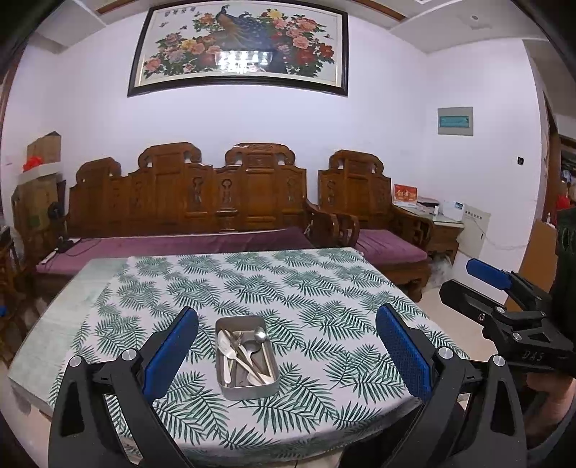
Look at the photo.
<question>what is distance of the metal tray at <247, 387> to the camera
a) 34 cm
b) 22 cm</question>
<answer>a</answer>
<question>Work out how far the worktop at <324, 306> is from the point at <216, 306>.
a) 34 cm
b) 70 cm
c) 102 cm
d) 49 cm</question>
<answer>a</answer>
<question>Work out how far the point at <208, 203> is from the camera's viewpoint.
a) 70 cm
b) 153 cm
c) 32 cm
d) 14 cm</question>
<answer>b</answer>
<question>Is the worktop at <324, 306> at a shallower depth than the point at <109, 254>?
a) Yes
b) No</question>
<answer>a</answer>
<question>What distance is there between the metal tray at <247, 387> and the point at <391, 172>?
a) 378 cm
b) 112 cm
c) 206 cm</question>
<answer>c</answer>
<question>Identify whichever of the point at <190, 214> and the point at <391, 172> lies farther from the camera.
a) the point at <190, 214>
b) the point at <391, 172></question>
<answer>b</answer>
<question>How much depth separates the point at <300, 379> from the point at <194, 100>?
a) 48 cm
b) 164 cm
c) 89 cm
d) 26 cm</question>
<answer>c</answer>
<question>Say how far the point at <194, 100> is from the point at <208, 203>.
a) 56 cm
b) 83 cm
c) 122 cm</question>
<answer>b</answer>
